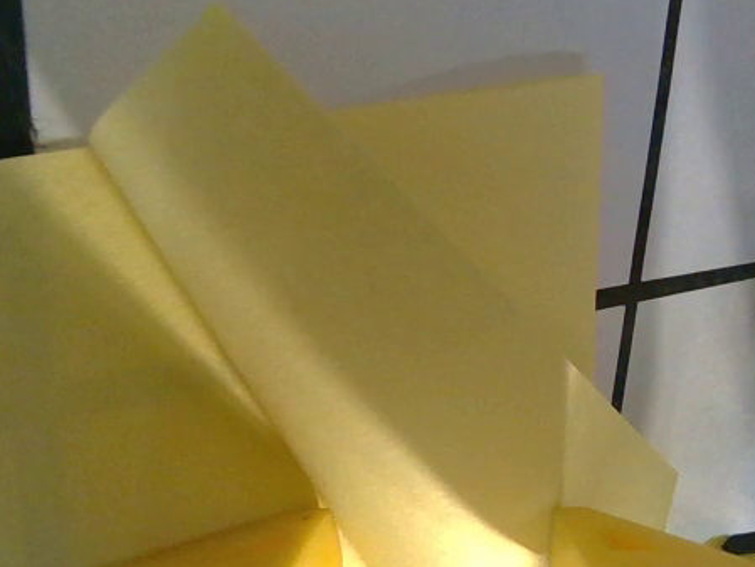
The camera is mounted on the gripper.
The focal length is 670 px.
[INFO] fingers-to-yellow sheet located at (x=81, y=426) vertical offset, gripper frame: up: 3.0 centimetres
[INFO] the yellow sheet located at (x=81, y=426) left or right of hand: left
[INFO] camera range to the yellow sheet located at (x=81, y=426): 6.8 centimetres
